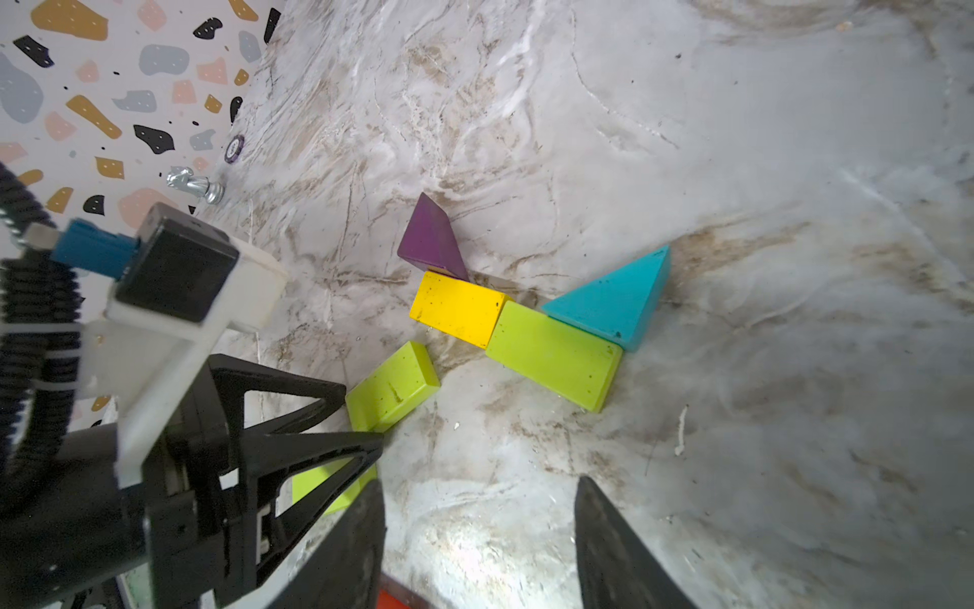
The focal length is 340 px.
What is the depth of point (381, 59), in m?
0.335
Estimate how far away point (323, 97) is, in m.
0.374
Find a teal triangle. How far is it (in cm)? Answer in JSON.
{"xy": [610, 307], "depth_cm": 14.0}
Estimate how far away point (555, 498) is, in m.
0.158
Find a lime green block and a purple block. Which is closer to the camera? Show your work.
Lime green block: at (569, 360), depth ≈ 15.6 cm
Purple block: at (427, 246), depth ≈ 19.8 cm
Comparison: 15.6 < 19.8
Answer: lime green block
